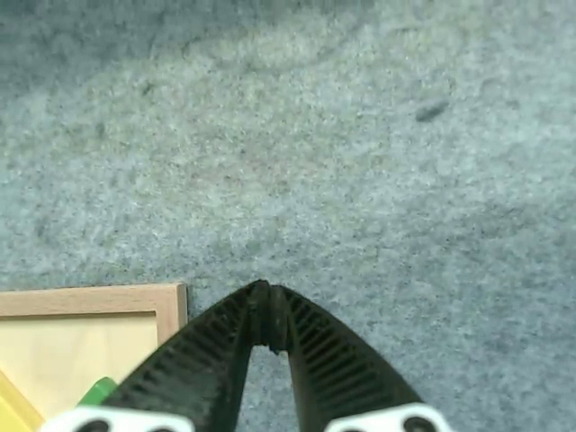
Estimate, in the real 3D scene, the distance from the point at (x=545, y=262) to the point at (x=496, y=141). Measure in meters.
Around 0.050 m

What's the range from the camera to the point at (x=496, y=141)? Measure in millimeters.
Around 159 mm

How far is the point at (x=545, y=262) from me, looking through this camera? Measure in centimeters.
Around 15.4 cm

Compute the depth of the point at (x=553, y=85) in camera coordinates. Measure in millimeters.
Around 158 mm

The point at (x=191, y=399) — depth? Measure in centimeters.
Around 8.0 cm

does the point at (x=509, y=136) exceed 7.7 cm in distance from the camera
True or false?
True

